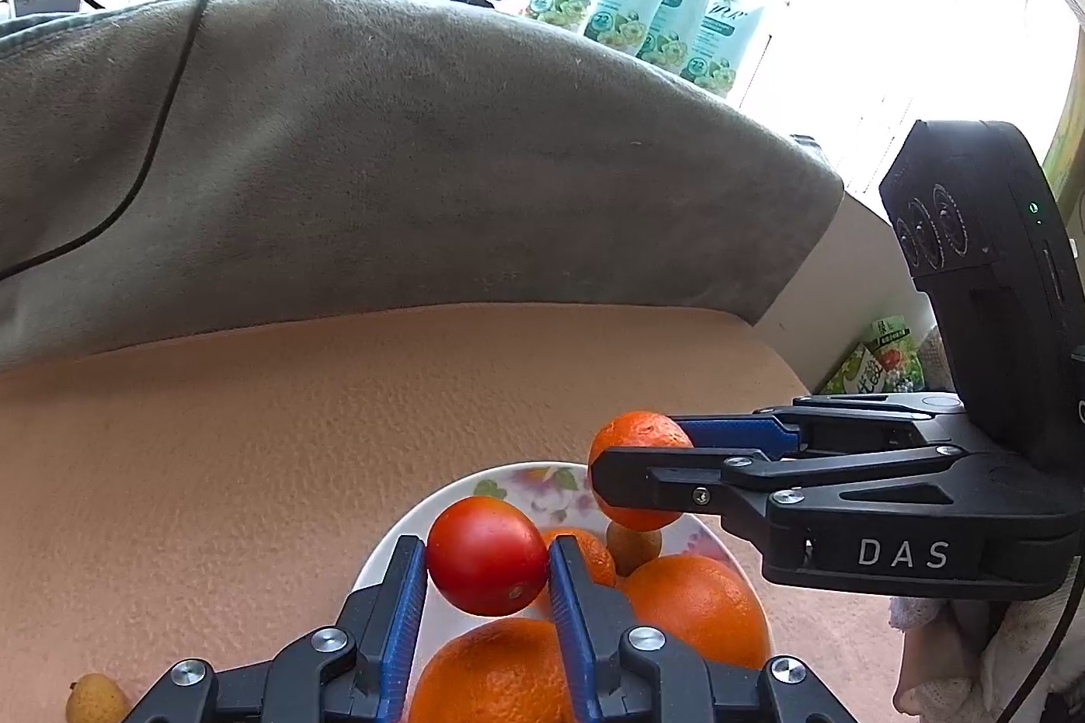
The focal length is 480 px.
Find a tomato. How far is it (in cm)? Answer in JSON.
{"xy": [486, 554], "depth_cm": 10.9}
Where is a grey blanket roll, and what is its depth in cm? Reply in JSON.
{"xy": [361, 147], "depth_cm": 17.5}
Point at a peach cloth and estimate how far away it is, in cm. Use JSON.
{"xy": [132, 512], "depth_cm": 16.5}
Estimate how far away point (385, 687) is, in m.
0.070
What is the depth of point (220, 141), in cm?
15.1
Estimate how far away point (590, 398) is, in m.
0.282
